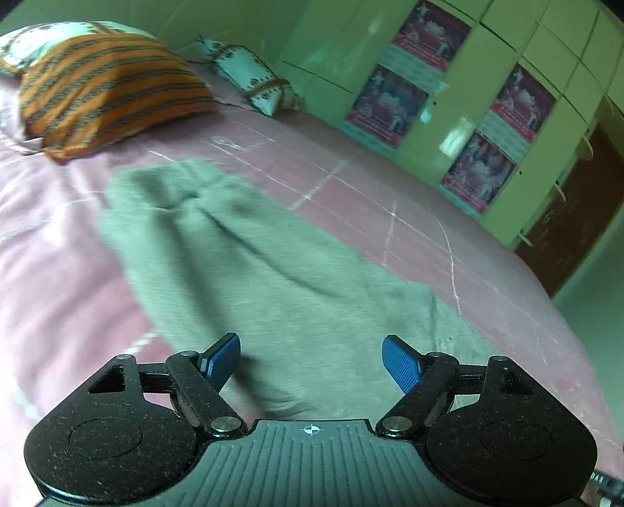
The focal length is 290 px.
Query: Which is nearer in depth, the white patterned pillow at (254, 82) or the spot at (82, 117)?
[A] the spot at (82, 117) [B] the white patterned pillow at (254, 82)
Result: [A]
Query: Measure the straight-line distance from the grey pants at (273, 273) to the white patterned pillow at (254, 82).
[A] 49.2 cm [B] 78.0 cm [C] 31.1 cm
Result: [B]
Query: Camera distance of the spot at (203, 282)?
[A] 60.9 cm [B] 27.5 cm [C] 18.5 cm [D] 40.9 cm
Result: [C]
Query: Please tell me the depth of the grey pants at (273, 273) as seen from the camera.
[A] 11.5 cm [B] 23.1 cm
Result: [B]
Query: What's the depth to the orange striped pillow at (106, 86)?
[A] 49.1 cm [B] 12.4 cm [C] 24.7 cm
Result: [C]
Query: Depth estimate for the spot at (67, 230), please.
[A] 15.8 cm [B] 41.3 cm [C] 25.6 cm
Result: [A]
